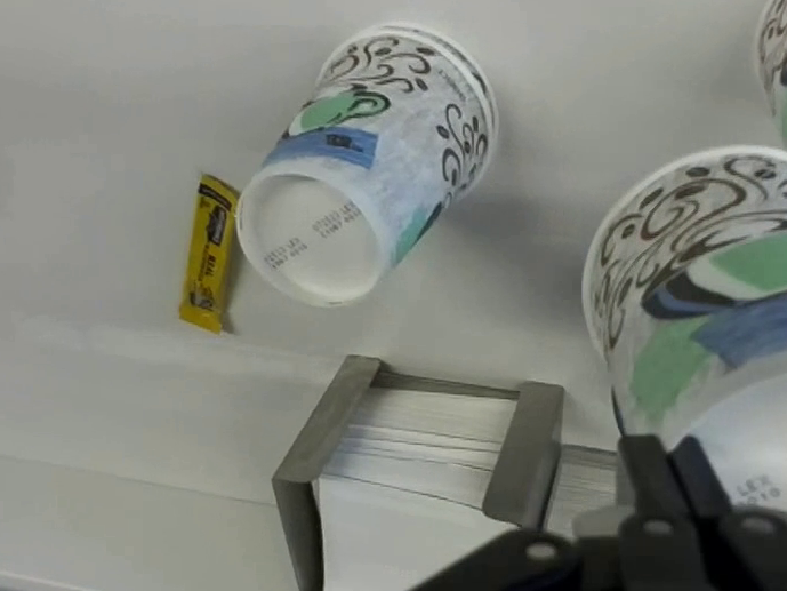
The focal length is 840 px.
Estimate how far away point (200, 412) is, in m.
0.603
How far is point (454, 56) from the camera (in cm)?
38.0
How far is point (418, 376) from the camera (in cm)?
53.4
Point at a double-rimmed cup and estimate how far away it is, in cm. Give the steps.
Pixel: (382, 165)
Opposite edges: (292, 119), (439, 214)
Apparent size = √((439 - 292)² + (214 - 119)²) = 175 px
True size ≈ 6.9 cm
Depth = focal length · true size / apparent size = 840 · 6.9 / 175 = 33.1 cm
